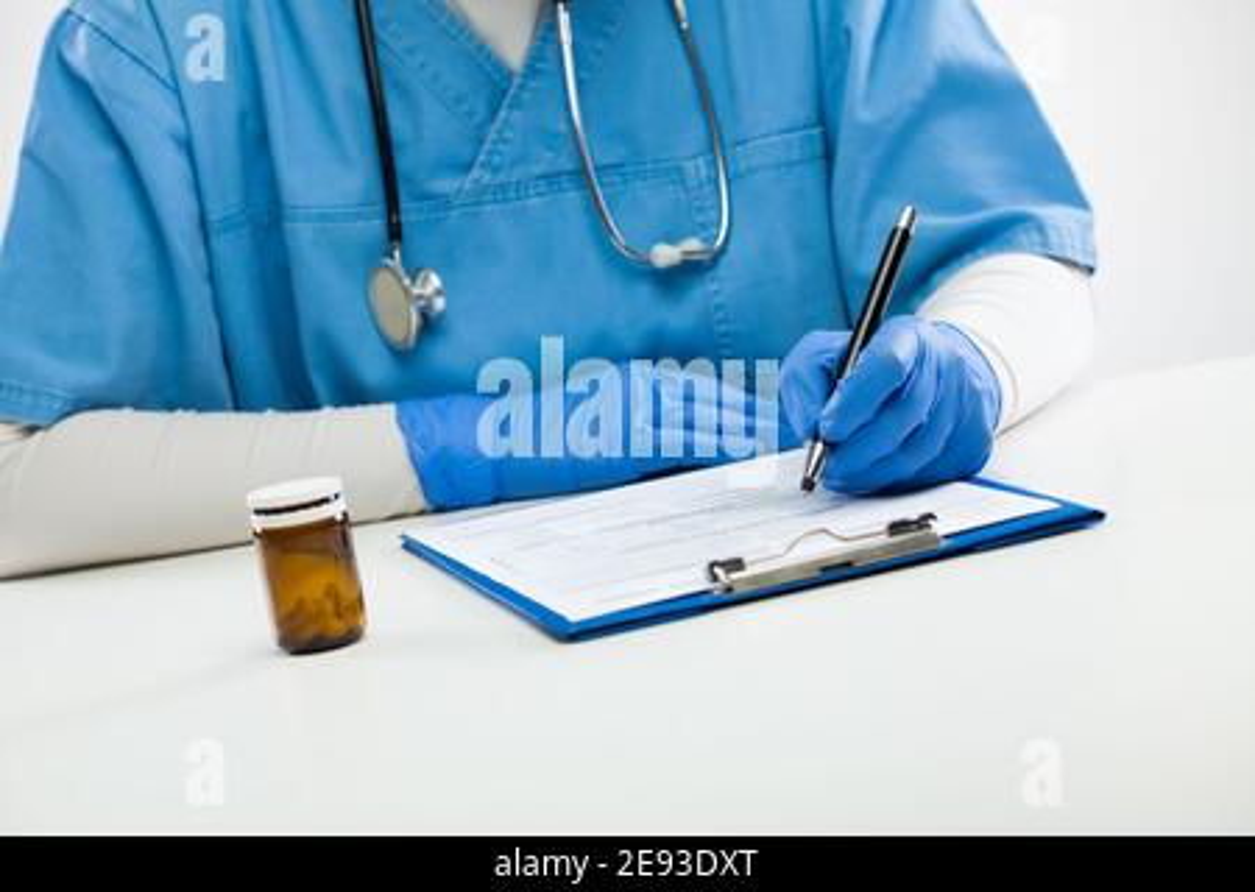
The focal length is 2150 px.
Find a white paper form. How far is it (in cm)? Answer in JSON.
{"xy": [681, 531], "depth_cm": 90.9}
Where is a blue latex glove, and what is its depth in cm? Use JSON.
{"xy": [589, 444], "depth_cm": 105.8}
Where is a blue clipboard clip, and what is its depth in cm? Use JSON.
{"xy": [826, 558], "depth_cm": 84.9}
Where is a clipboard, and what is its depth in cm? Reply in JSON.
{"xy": [787, 564], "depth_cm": 84.2}
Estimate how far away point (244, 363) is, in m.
1.19
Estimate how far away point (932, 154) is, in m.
1.17
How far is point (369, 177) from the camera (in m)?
1.15
